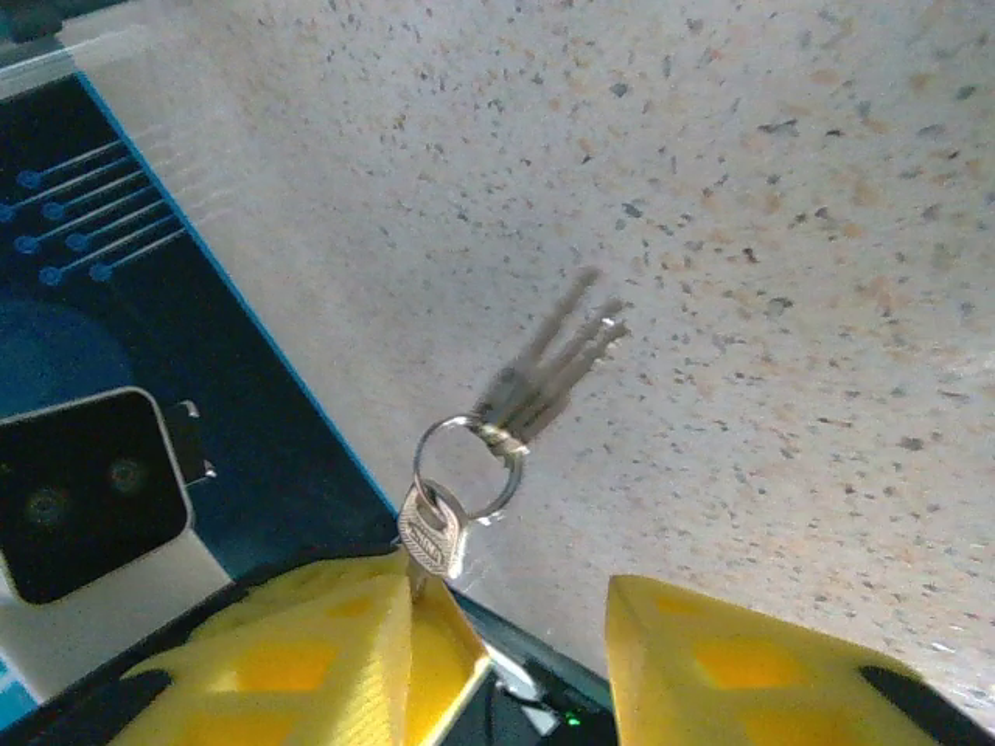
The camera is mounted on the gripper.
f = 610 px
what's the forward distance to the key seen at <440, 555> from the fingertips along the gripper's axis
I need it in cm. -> 3.0 centimeters
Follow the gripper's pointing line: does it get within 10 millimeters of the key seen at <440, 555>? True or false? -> False
